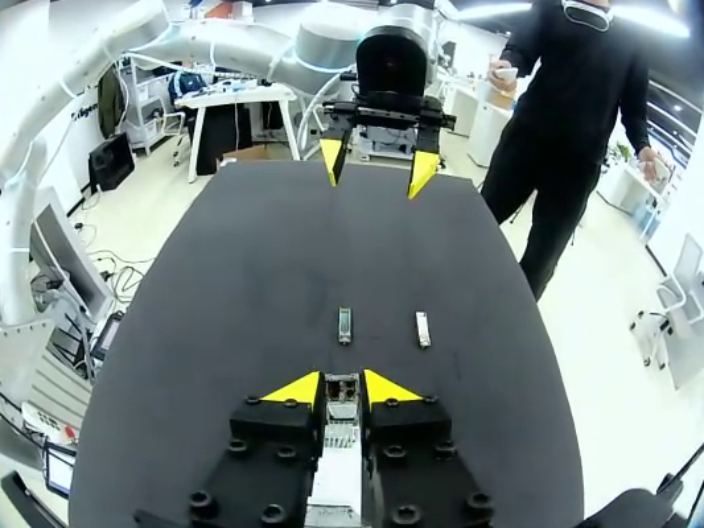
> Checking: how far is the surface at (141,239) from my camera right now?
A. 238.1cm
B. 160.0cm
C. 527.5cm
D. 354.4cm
B
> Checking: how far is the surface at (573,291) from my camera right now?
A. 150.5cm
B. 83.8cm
A
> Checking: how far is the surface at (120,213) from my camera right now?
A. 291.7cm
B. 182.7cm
B
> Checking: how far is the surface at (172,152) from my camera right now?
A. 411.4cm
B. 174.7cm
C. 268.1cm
C
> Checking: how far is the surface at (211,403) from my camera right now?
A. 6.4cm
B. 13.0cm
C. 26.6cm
C
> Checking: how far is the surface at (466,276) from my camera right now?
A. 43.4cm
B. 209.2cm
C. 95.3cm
A
